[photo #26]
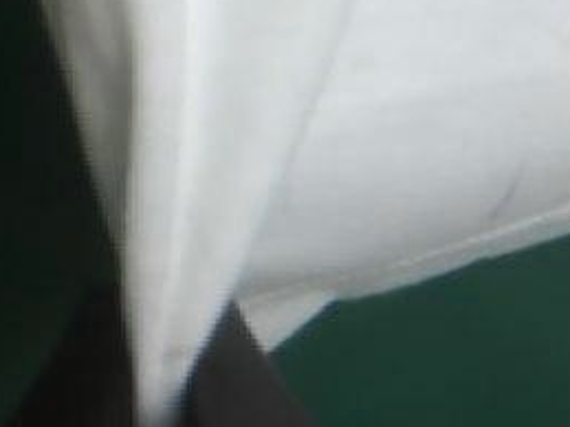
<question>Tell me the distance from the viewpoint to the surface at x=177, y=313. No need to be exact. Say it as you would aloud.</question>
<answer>Eleven centimetres.</answer>
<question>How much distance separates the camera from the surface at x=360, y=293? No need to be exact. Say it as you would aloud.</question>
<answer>Twenty centimetres.</answer>
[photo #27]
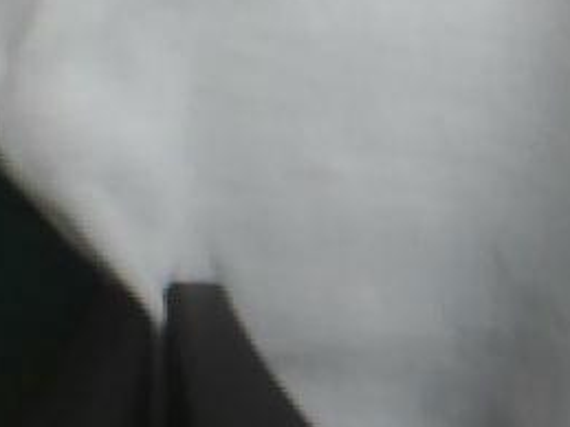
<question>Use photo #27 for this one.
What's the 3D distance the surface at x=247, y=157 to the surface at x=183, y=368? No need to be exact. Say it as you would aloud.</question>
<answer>Three centimetres.</answer>
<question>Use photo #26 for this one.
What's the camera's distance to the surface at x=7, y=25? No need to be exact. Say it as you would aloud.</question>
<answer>Sixteen centimetres.</answer>
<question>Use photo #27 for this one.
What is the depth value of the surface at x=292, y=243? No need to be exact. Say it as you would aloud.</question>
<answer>Thirteen centimetres.</answer>
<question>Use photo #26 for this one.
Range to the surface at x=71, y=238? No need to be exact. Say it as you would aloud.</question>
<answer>Eighteen centimetres.</answer>
